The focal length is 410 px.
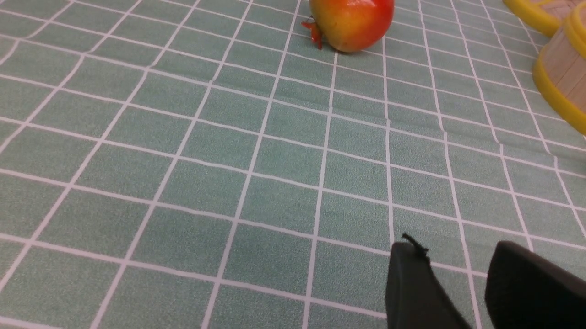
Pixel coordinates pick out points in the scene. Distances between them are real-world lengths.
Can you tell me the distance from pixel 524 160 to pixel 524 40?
244 mm

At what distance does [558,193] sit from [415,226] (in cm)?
13.7

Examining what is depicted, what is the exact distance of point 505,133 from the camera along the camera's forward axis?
364 millimetres

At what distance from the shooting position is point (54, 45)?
32.1 cm

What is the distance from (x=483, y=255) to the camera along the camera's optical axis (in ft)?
0.867

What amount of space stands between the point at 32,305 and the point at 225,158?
13.4 centimetres

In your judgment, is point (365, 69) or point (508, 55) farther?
point (508, 55)

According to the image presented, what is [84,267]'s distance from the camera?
0.682 ft

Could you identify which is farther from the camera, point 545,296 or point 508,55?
point 508,55

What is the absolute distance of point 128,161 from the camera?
0.848ft

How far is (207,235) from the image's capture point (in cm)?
23.4

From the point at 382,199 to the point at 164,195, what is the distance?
0.141 metres

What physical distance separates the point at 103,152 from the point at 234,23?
0.199 meters

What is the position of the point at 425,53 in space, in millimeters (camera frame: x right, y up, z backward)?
(136, 122, -435)

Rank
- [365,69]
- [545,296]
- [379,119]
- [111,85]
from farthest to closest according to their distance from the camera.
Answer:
[365,69]
[379,119]
[111,85]
[545,296]

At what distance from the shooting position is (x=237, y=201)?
255 millimetres

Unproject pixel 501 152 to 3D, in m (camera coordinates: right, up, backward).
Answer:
(0.170, 0.014, -0.342)

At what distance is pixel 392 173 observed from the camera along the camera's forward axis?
29.9 centimetres

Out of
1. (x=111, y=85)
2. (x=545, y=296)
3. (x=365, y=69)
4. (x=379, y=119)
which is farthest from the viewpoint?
(x=365, y=69)

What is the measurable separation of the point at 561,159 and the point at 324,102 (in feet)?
0.677

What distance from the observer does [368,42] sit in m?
0.380

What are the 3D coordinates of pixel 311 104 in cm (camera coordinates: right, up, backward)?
(1.4, 5.3, -33.6)

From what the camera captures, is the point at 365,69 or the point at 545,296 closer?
the point at 545,296
